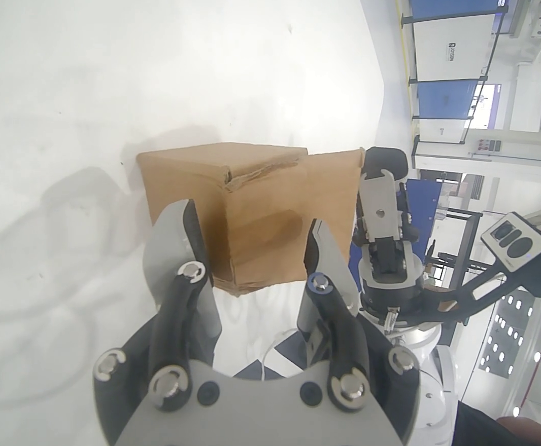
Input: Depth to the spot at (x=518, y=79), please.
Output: The camera is separated from the spot at (x=518, y=79) by 4488 millimetres.
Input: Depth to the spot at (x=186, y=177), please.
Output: The camera is separated from the spot at (x=186, y=177) by 123 millimetres.
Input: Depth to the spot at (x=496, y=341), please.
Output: The camera is separated from the spot at (x=496, y=341) by 5088 millimetres.
